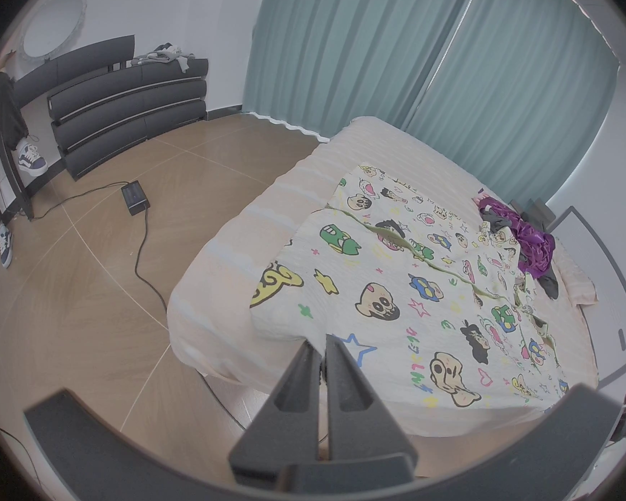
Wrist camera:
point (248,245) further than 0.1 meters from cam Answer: yes
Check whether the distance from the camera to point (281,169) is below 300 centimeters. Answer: yes
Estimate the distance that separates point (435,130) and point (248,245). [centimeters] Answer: Looks like 176.4 centimeters.
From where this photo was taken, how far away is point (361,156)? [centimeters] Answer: About 46.6 centimeters from the camera.
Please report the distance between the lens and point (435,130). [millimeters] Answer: Close to 1184 millimeters.
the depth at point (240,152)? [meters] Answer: 1.139 meters.
